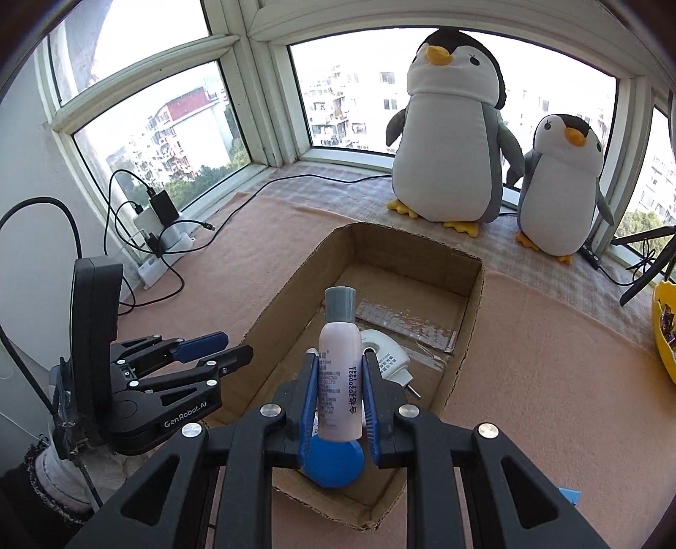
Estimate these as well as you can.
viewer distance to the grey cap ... 120 millimetres
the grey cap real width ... 13 millimetres
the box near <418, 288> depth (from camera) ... 293 millimetres
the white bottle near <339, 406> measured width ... 18 millimetres
